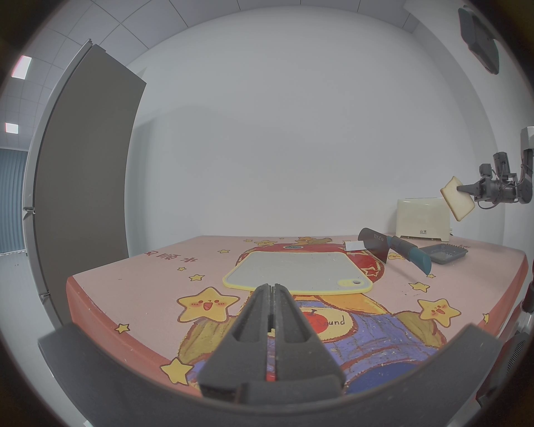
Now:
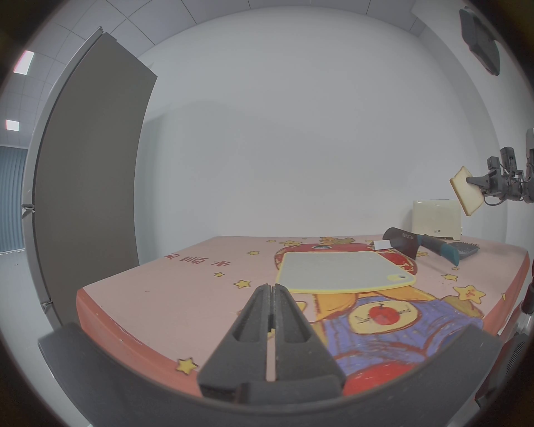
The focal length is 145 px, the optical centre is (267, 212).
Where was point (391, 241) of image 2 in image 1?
[365, 242]
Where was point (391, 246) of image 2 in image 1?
[365, 248]
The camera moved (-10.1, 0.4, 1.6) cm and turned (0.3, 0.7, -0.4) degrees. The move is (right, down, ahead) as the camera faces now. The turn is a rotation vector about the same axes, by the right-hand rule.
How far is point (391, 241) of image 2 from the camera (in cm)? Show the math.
Same point in image 1: (365, 242)
Lens distortion: too large to triangulate
Depth ≈ 35.8 cm
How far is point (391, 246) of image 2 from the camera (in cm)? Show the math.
Same point in image 1: (365, 248)
Lens distortion: too large to triangulate
Depth ≈ 35.2 cm
